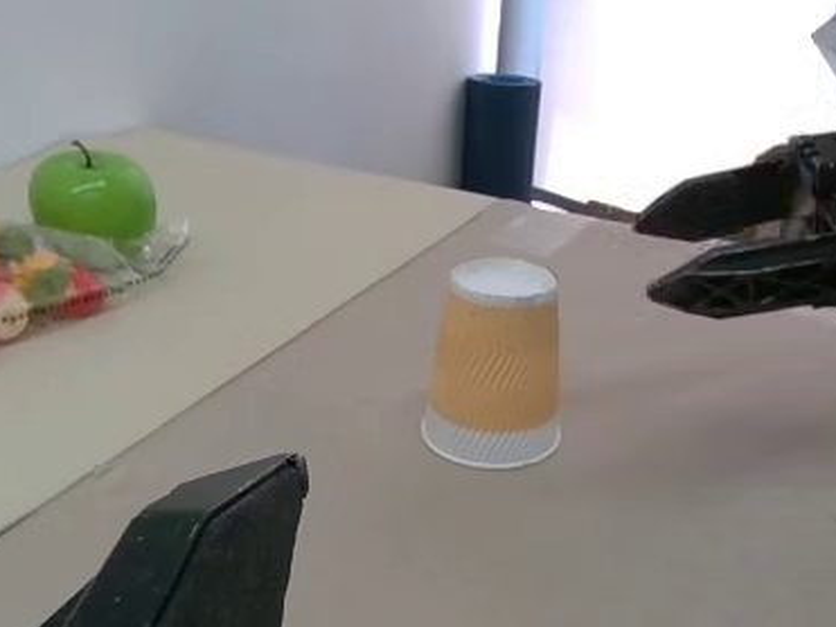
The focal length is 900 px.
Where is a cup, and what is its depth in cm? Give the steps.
Position in the image: (494, 400)
Endpoints: (491, 258), (491, 467)
Apparent size = 467 - 258 = 209 px
True size ≈ 10.3 cm
Depth = focal length · true size / apparent size = 900 · 10.3 / 209 = 44.4 cm
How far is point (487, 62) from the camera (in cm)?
150.0
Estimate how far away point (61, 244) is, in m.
0.509
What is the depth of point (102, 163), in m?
0.563
